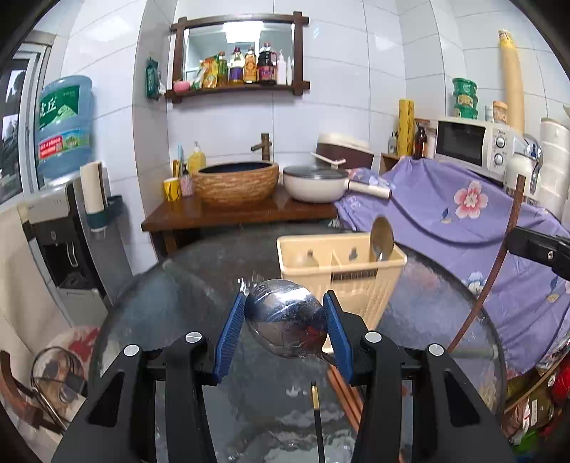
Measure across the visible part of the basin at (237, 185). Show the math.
Real span ≈ 35.2 cm
Edge pixels: (192, 188), (277, 183)
Span in pixels = √((277 - 192)² + (188 - 183)²) = 85 px
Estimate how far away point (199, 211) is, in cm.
83.2
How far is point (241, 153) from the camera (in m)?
1.113
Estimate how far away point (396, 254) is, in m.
0.236
